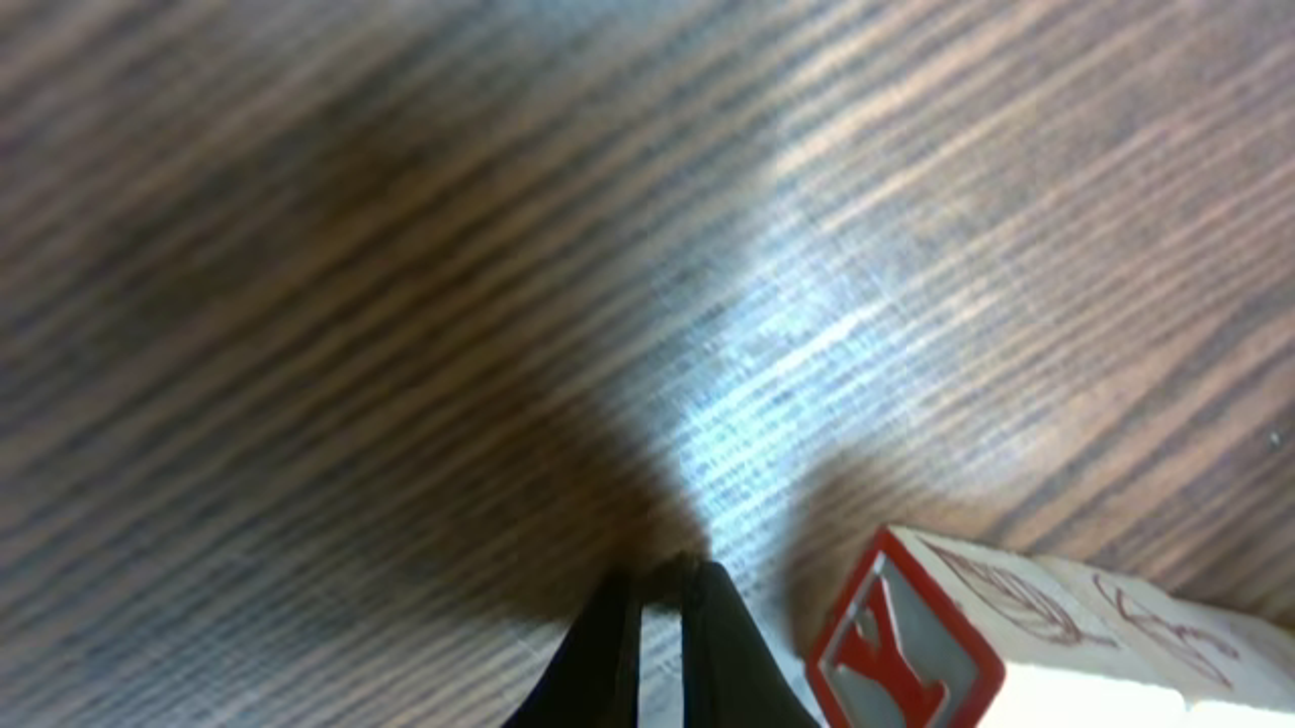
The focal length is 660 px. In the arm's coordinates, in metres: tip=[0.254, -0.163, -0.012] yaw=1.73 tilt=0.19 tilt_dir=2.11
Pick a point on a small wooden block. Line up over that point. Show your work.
Small wooden block: pixel (1211, 666)
Going straight down, the gripper lands at: (641, 591)
Gap right in the image ≈ 0.076 m
Gap up in the image ≈ -0.005 m
Image right, in the arm's axes = (cos(yaw), sin(yaw)) = (cos(1.73), sin(1.73)) = (-0.159, 0.987)
Image up, in the arm's axes = (-sin(yaw), cos(yaw)) = (-0.987, -0.159)
Move = gap right × image right + gap up × image up = 0.076 × (-0.159, 0.987) + (-0.005) × (-0.987, -0.159) = (-0.007, 0.076) m
Goal = tip + move = (0.254, -0.163) + (-0.007, 0.076) = (0.247, -0.087) m
Distance to move = √((-0.007)² + 0.076²) = 0.076 m
Lined up before moving (within 0.02 m)? 0.076 ≥ 0.02, so no
